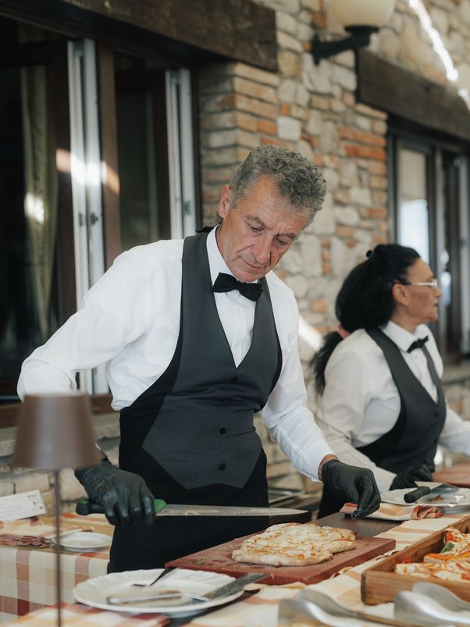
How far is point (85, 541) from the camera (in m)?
2.578
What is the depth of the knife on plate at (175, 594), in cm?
149.3
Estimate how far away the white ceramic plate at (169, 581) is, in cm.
157.2
